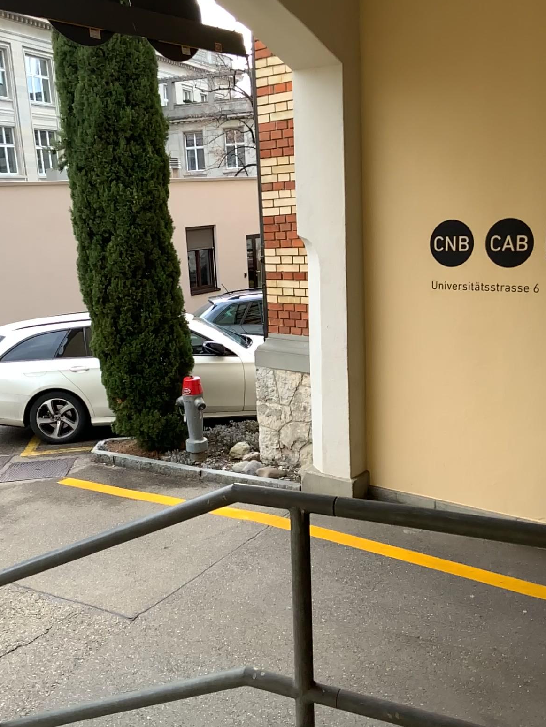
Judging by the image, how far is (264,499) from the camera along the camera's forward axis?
5.17 feet

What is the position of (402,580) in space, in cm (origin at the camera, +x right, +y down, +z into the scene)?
(84, 141, 485)

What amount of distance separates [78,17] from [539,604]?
413 cm

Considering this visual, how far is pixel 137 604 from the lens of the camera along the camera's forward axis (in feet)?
15.4

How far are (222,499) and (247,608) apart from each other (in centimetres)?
305

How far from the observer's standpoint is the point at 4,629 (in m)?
4.50

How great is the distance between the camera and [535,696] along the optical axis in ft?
12.1

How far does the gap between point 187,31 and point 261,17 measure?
647mm

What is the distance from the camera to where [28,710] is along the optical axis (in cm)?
376

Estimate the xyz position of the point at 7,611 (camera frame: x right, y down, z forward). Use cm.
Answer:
(-171, 161, 474)

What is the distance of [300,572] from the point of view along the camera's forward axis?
1.59 meters

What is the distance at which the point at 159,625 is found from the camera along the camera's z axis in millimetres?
4391

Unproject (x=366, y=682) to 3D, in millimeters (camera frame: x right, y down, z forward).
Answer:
(484, 1646, 3823)

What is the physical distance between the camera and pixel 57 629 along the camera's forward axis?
14.6ft

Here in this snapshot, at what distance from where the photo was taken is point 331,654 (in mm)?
4054
